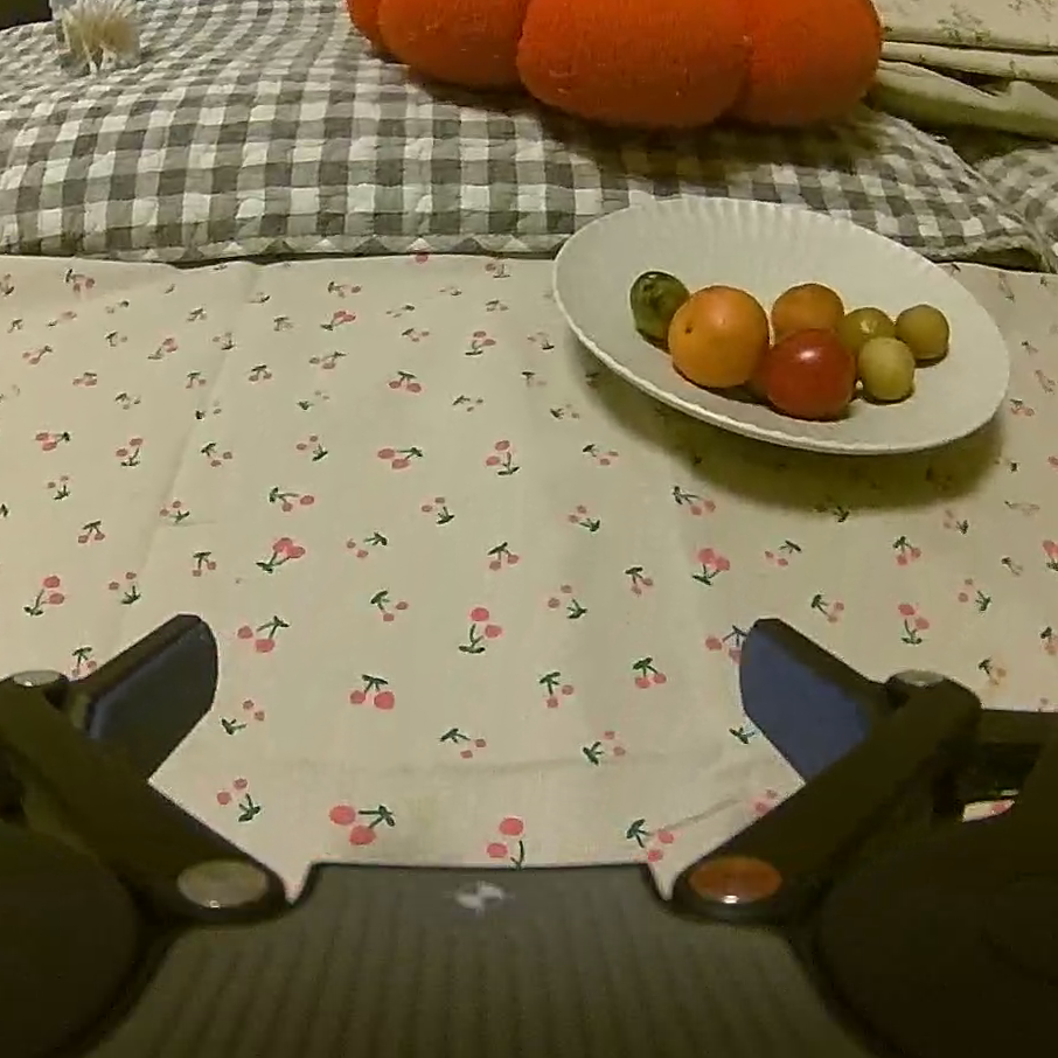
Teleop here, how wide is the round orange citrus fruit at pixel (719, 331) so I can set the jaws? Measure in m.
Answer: around 0.039 m
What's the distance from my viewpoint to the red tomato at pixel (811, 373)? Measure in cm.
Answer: around 32.7 cm
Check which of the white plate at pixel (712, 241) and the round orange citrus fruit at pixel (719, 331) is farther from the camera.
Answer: the white plate
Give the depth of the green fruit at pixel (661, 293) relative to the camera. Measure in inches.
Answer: around 14.2 in
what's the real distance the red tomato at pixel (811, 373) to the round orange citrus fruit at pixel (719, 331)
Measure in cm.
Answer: around 4.0 cm
